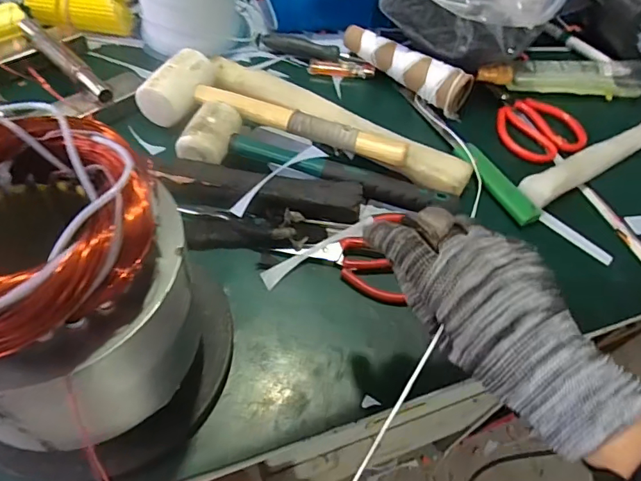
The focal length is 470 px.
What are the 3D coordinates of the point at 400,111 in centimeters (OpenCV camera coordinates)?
(10.1, -16.2, 59.0)

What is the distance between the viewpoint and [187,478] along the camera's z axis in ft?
1.11

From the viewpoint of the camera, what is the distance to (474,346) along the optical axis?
0.26m

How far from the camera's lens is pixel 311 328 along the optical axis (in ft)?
1.33

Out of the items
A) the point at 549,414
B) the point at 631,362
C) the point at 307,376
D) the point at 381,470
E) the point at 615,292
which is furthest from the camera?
the point at 631,362

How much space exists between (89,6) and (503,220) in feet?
1.86

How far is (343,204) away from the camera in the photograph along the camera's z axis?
454 millimetres

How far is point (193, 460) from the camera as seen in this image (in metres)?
0.34

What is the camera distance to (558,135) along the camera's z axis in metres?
0.55

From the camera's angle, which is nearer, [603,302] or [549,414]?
[549,414]

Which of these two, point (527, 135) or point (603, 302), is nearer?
point (603, 302)

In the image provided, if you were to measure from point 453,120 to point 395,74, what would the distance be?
9.1cm

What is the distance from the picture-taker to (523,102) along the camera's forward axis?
0.58 metres

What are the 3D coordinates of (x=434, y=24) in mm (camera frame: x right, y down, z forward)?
(133, -250, 548)

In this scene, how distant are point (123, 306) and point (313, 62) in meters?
0.47

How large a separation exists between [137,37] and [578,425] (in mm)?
653

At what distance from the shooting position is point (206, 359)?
0.37 m

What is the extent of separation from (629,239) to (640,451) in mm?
323

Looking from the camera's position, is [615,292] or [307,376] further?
[615,292]

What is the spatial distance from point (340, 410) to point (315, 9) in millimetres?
531

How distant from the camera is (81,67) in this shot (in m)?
0.52

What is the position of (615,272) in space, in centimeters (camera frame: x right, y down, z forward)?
(28.6, 3.1, 45.9)

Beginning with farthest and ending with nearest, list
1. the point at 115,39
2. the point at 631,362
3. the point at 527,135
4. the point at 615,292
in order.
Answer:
the point at 631,362
the point at 115,39
the point at 527,135
the point at 615,292
